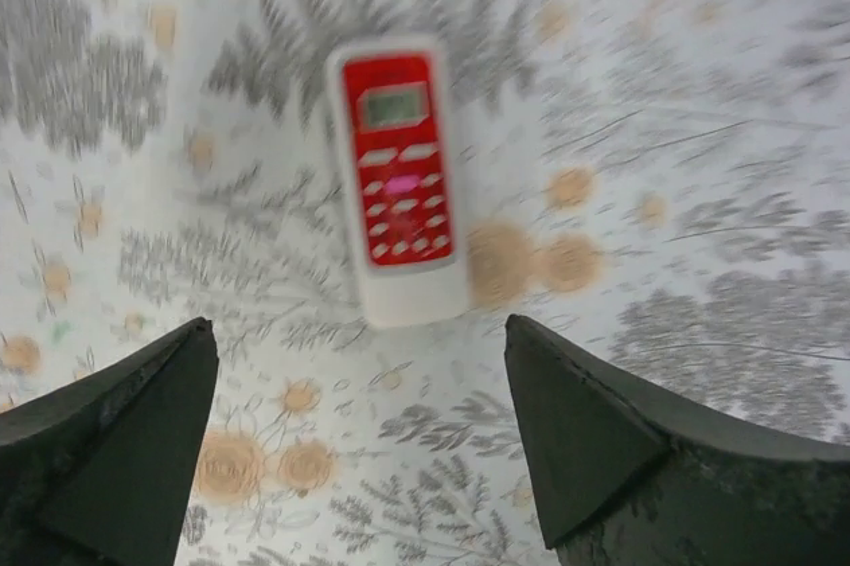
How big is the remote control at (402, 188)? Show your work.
Physical size ≈ 13.5 cm
Edges: (382, 38), (421, 323)
Size in pixels = √((421 − 382)² + (323 − 38)²) = 288 px
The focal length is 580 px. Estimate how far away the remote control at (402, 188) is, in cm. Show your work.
Depth = focal length × physical size / size in pixels = 580 × 13.5 / 288 = 27.2 cm
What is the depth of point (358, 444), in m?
0.306
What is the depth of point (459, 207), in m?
0.279
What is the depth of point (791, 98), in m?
0.295
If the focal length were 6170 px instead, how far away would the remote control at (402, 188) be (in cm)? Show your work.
Depth = focal length × physical size / size in pixels = 6170 × 13.5 / 288 = 289.2 cm
